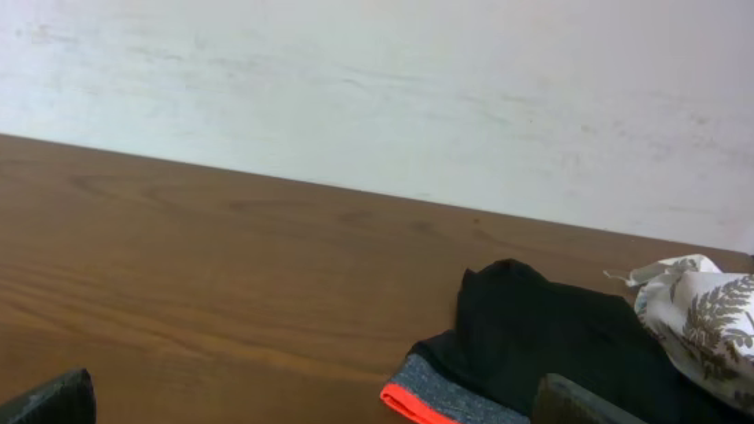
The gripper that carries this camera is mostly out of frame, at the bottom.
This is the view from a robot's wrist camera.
Is the white fabric at (x=697, y=301) further left than the gripper is? Answer: nope
Determine the axial distance between the fingertips and the white fabric at (x=697, y=301). Answer: Roughly 203 mm.
Right or left: which way to slide the gripper toward the dark garment at (x=539, y=327)? Answer: Right, as far as I can tell.
Range to the dark garment at (x=539, y=327)? Answer: Looks like 335 mm.
